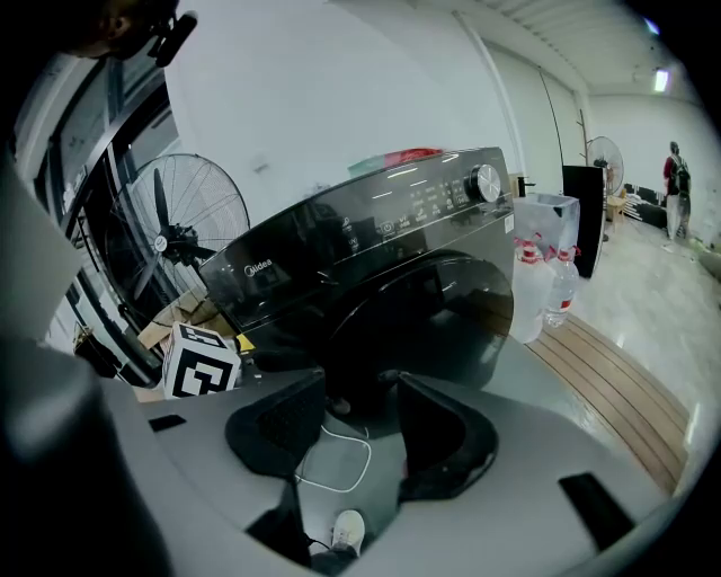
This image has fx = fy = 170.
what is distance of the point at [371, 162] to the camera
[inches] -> 14
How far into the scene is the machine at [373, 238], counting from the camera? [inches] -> 9
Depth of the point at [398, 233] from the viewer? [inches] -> 9
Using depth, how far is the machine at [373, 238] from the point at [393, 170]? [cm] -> 9
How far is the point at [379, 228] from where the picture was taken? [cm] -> 22
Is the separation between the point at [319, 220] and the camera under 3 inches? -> nope
